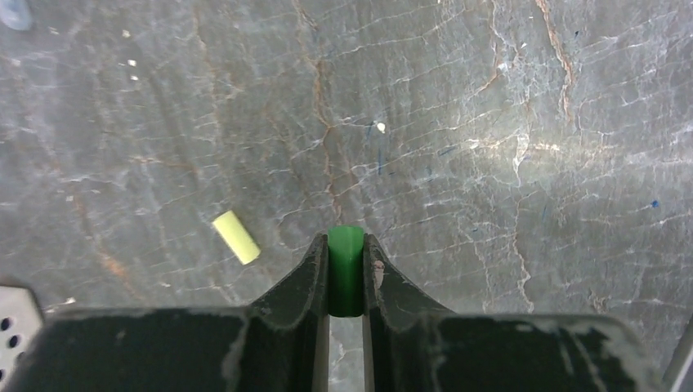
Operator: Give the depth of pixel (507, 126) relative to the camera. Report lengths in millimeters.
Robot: Roughly 158 millimeters.
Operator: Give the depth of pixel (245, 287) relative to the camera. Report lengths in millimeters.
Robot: Roughly 218 millimeters.
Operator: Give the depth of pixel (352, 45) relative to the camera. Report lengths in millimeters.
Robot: Roughly 158 millimeters.
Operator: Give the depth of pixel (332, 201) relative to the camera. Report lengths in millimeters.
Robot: Roughly 187 millimeters.
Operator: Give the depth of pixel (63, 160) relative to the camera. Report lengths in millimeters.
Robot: Roughly 210 millimeters.
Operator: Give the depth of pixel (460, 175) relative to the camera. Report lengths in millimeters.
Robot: Roughly 170 millimeters.
